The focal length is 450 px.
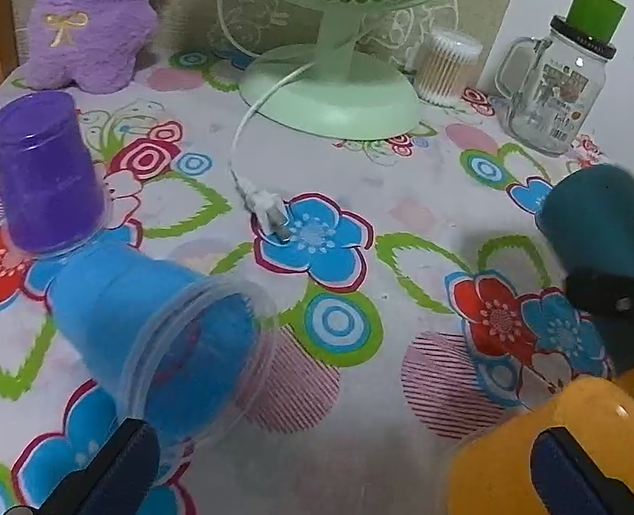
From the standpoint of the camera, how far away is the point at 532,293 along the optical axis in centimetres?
27.5

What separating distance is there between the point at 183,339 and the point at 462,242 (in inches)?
7.73

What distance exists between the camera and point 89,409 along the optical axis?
0.178 m

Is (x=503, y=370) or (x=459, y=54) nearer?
(x=503, y=370)

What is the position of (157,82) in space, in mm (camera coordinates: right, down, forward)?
(-154, -169, 388)

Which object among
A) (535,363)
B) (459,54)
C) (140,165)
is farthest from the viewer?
(459,54)

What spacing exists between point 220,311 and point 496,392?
0.489ft

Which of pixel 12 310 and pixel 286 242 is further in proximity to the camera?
pixel 286 242

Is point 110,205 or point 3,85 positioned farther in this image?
point 3,85

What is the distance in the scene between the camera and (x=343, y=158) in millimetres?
341

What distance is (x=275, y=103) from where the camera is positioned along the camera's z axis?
1.187 ft

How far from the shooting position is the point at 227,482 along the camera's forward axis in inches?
6.62

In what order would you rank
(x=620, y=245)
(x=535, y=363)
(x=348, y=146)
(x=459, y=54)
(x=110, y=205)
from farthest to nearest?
1. (x=459, y=54)
2. (x=348, y=146)
3. (x=110, y=205)
4. (x=535, y=363)
5. (x=620, y=245)

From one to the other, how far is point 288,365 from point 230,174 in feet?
0.502

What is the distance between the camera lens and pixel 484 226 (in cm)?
31.5

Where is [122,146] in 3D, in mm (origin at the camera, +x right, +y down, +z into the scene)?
(-148, -86, 312)

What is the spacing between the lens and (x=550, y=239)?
20.8 cm

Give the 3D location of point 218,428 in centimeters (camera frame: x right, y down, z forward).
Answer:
(-4.4, 7.5, 18.4)

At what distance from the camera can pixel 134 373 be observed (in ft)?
0.424

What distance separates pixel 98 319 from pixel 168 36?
402mm

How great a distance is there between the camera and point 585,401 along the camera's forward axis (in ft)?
0.422

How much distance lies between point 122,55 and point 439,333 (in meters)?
0.354

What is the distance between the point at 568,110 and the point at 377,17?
0.229 meters
